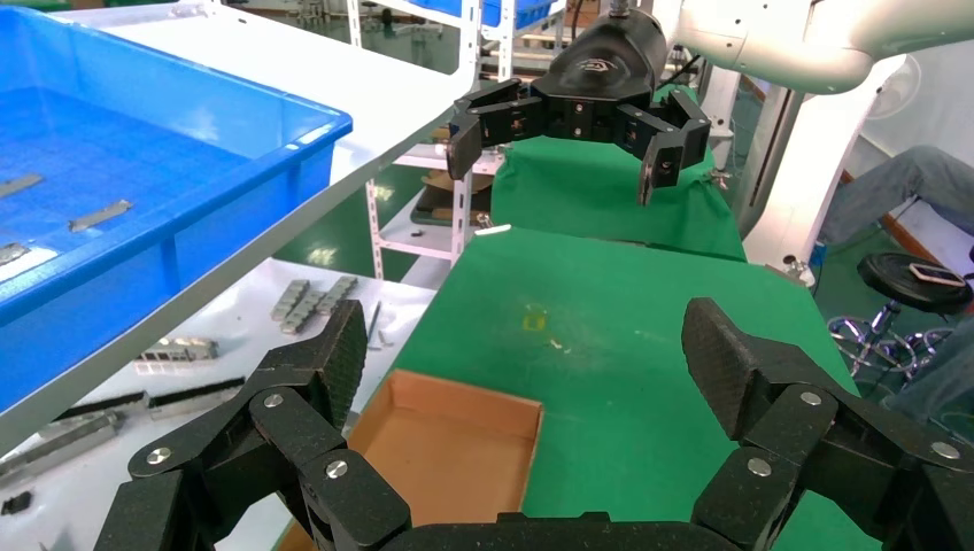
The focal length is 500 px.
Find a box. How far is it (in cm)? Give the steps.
Location: (448, 448)
Edges: (352, 434), (528, 476)
Apparent size = sqrt((528 - 352)^2 + (476 - 434)^2) = 181 px
Real size ≈ 19.4 cm
Depth = focal length * real size / apparent size = 500 * 19.4 / 181 = 53.6 cm
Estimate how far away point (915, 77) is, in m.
2.62
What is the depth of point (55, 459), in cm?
63.8
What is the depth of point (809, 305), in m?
0.82
